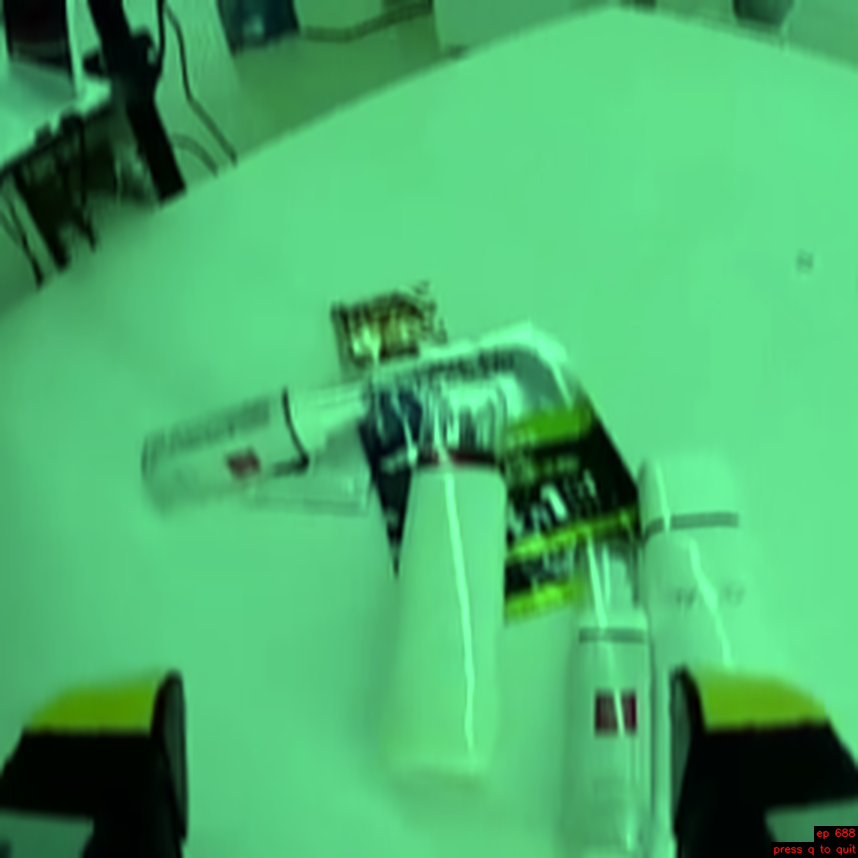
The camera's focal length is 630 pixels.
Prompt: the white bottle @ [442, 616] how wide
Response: 37 mm

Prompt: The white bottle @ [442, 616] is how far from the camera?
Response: 211 mm

